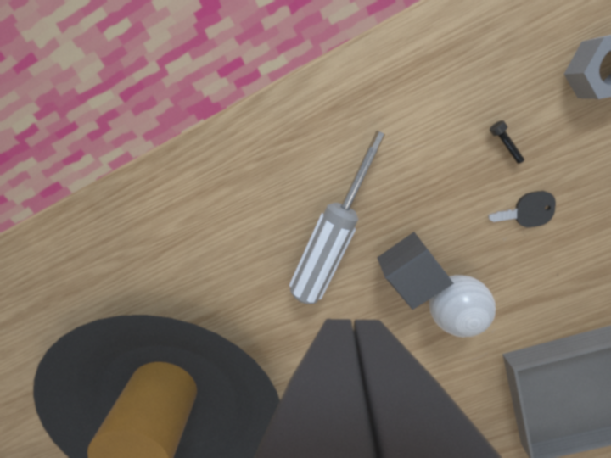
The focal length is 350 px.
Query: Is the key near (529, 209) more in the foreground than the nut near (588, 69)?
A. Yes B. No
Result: B. No
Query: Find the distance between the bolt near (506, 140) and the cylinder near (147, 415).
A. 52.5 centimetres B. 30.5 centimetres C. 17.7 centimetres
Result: B. 30.5 centimetres
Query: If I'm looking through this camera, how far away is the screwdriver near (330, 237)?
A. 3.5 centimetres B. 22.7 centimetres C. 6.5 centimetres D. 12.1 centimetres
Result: B. 22.7 centimetres
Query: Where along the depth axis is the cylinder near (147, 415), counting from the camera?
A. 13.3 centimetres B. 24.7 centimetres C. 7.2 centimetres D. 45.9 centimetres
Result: B. 24.7 centimetres
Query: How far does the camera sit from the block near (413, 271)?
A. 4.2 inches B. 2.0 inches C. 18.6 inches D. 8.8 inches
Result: D. 8.8 inches
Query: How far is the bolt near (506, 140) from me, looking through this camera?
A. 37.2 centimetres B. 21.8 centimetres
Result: B. 21.8 centimetres
